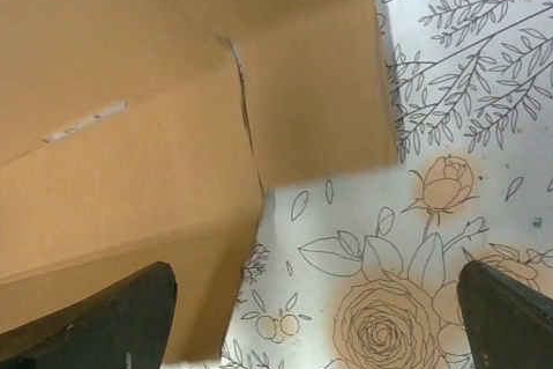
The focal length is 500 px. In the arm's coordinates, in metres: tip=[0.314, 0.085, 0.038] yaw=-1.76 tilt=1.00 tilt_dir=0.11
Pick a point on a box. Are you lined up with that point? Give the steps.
Box: at (6, 29)
Where the gripper would land if lowered vertically: (359, 267)
Offset right in the image ≈ -0.110 m
Offset up in the image ≈ 0.086 m
Image right, in the arm's axes = (cos(yaw), sin(yaw)) = (cos(-1.76), sin(-1.76)) = (-0.188, -0.982)
Image up, in the arm's axes = (-sin(yaw), cos(yaw)) = (0.982, -0.188)
Move = offset right × image right + offset up × image up = -0.110 × (-0.188, -0.982) + 0.086 × (0.982, -0.188) = (0.105, 0.092) m
New position = tip + move = (0.314, 0.085) + (0.105, 0.092) = (0.419, 0.177) m
Length of the move = √(0.105² + 0.092²) = 0.140 m
Lined up (within 0.02 m)? 0.140 ≥ 0.02, so no
